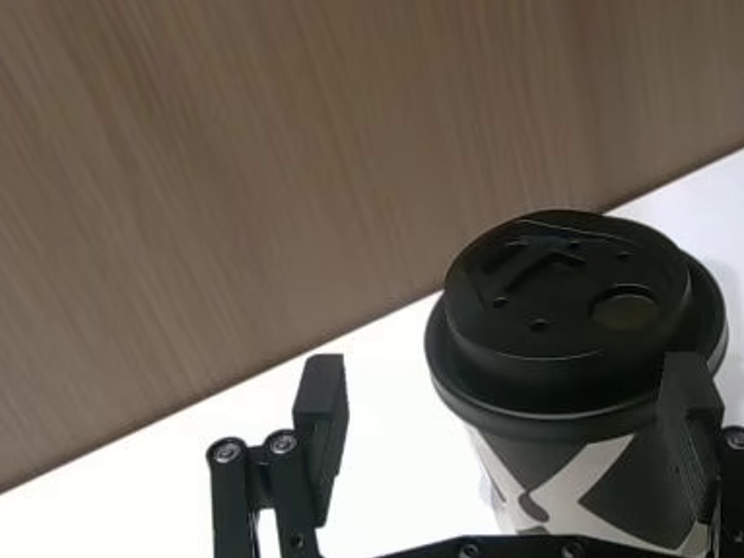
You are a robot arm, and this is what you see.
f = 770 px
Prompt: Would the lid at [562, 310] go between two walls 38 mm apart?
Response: no

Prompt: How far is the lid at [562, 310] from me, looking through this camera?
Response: about 0.205 m

